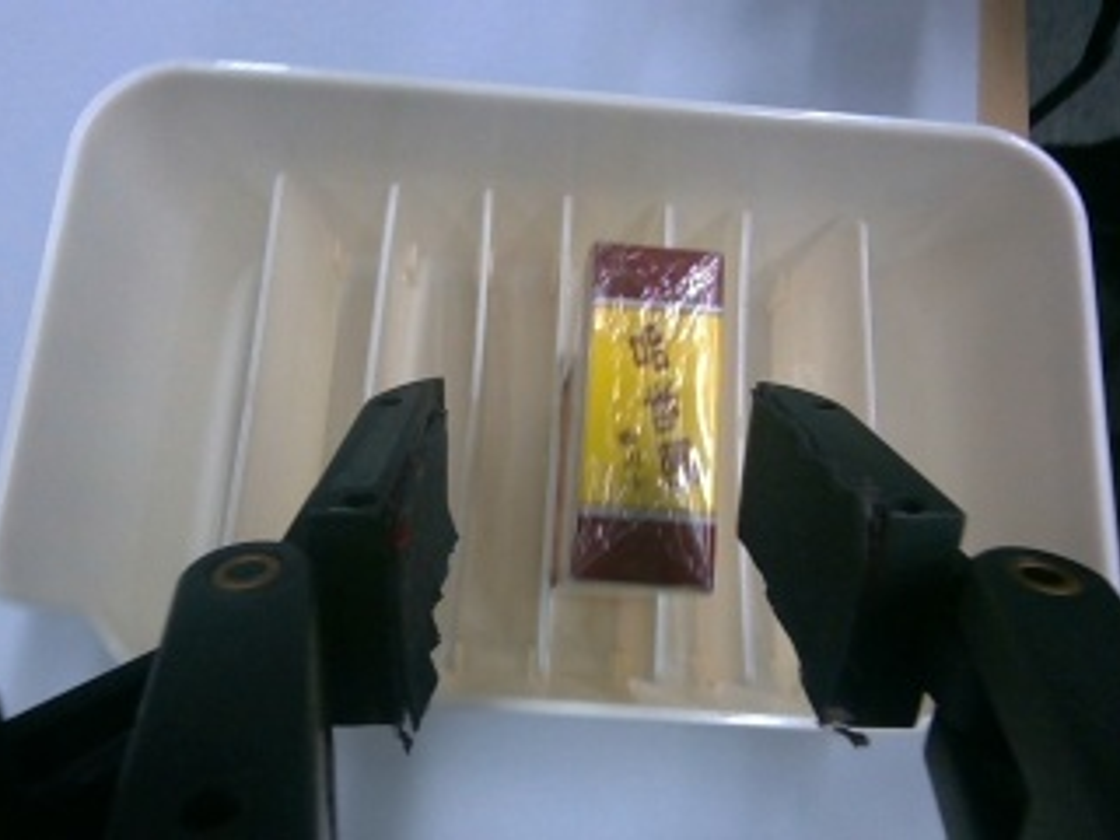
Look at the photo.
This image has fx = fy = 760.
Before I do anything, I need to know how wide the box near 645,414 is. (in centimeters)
2.2 cm

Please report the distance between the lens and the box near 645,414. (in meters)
0.124 m

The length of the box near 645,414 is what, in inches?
2.2 in

